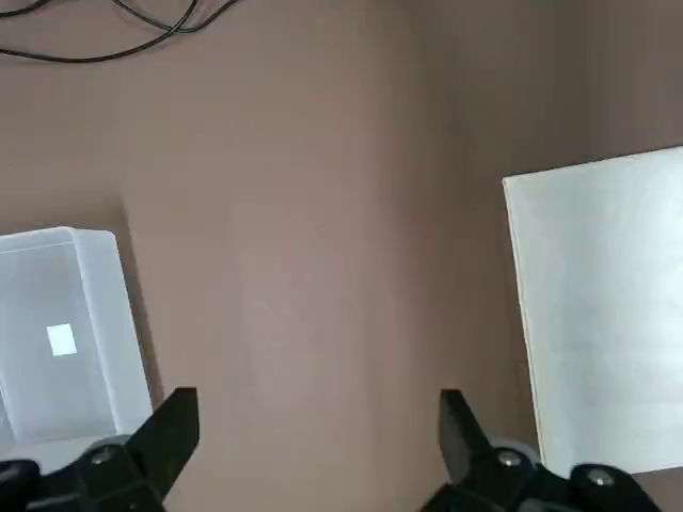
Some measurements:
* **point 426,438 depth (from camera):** 0.62 meters
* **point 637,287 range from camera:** 0.58 meters
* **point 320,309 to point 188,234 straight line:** 0.22 meters
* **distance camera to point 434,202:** 0.58 meters
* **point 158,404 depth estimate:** 0.63 meters
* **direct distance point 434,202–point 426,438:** 0.35 meters
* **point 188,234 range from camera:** 0.60 meters
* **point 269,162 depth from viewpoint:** 0.58 meters
